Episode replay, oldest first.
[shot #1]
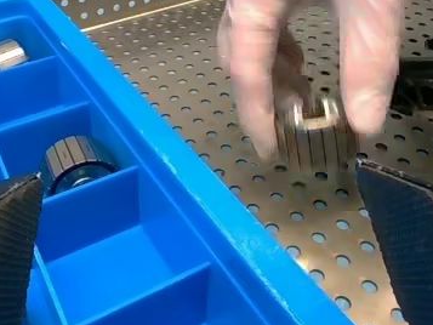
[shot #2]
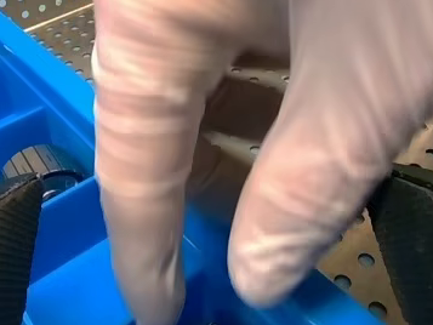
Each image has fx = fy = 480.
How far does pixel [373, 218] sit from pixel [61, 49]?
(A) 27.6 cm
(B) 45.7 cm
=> A
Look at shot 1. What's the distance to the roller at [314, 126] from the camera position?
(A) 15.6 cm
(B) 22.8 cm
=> B
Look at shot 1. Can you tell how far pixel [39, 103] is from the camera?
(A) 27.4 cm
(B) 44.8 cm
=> A
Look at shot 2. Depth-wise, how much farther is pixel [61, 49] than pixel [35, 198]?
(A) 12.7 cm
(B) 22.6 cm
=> B
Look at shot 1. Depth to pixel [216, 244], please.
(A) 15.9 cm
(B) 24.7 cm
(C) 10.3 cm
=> A
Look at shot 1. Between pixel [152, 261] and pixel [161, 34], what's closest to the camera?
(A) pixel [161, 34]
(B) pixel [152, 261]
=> B
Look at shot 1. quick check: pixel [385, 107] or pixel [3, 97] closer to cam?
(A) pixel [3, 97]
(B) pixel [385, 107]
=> B
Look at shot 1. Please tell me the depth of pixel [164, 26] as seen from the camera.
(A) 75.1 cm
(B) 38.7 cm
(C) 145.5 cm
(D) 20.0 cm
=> B
